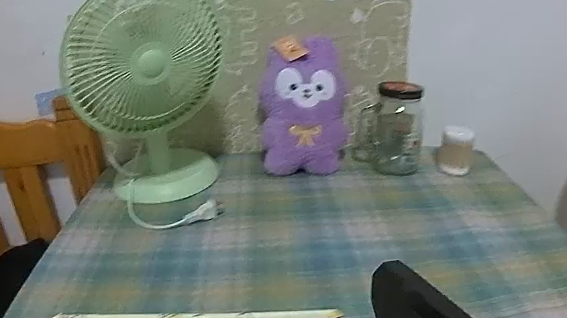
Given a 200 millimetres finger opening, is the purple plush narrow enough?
Yep

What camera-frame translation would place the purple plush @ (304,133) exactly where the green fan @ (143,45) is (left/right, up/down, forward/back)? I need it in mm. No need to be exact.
left 197 / up 80 / back 175

